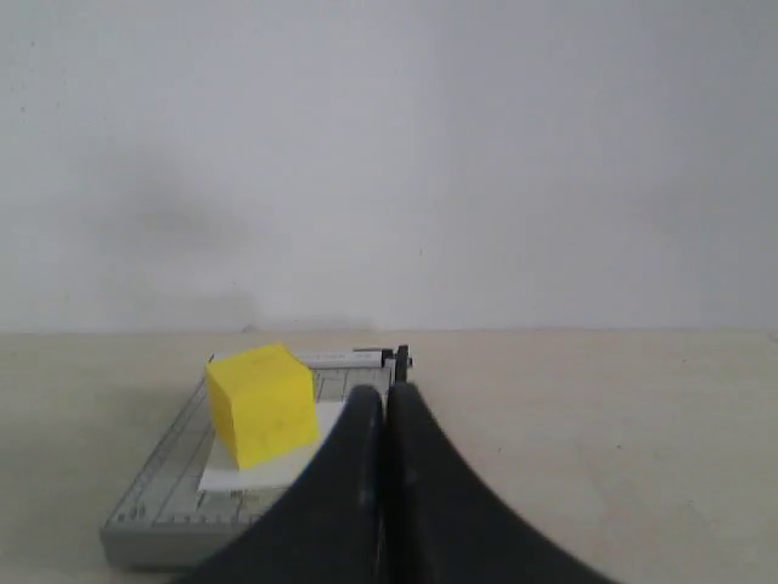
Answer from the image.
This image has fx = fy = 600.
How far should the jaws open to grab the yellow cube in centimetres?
About 8.0 centimetres
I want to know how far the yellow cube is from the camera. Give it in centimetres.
About 41.6 centimetres
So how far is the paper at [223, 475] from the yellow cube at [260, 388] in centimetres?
About 6.7 centimetres
